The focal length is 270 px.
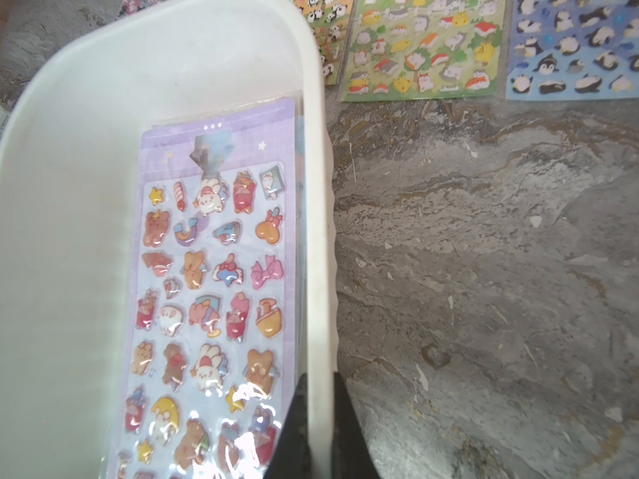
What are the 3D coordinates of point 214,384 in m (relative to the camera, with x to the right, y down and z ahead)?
(-0.050, 0.065, 0.130)

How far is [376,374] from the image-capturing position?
0.158m

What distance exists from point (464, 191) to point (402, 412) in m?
0.123

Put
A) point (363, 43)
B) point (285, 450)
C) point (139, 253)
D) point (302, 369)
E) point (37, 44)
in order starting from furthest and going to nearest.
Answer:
point (37, 44) > point (363, 43) > point (139, 253) > point (302, 369) > point (285, 450)

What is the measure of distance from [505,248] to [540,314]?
0.113ft

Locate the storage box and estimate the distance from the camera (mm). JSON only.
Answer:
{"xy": [58, 207], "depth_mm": 140}

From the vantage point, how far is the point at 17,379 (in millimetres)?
127

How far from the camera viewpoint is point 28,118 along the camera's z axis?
0.416 feet

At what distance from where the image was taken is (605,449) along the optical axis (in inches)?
4.64

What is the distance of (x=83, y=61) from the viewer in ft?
0.437

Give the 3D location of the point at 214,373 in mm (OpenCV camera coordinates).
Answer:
(-50, 60, 131)

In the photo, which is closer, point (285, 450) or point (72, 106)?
point (285, 450)

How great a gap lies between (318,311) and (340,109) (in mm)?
165

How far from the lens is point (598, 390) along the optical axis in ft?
0.399

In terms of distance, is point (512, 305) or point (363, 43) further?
point (363, 43)

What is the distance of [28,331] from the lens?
0.427 feet

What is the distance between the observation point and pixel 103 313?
156mm

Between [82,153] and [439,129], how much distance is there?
0.205m
